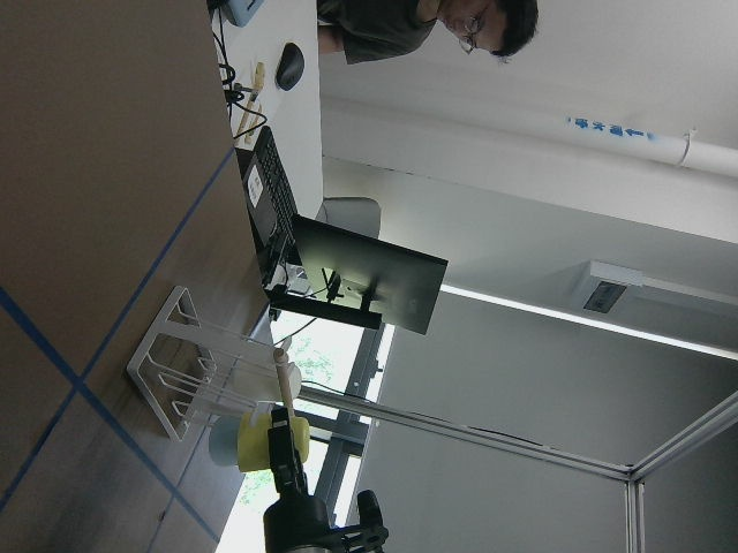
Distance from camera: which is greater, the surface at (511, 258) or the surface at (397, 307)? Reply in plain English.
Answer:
Out of the surface at (511, 258) and the surface at (397, 307), the one further from the camera is the surface at (511, 258).
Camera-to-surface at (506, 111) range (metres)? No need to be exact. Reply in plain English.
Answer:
Judging by eye, the surface at (506, 111) is 2.4 meters from the camera.
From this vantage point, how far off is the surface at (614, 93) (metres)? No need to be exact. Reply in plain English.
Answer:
The estimated depth of the surface at (614, 93) from the camera is 2.6 meters.
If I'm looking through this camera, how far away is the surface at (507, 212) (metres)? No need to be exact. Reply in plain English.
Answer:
The z-distance from the camera to the surface at (507, 212) is 2.4 meters.
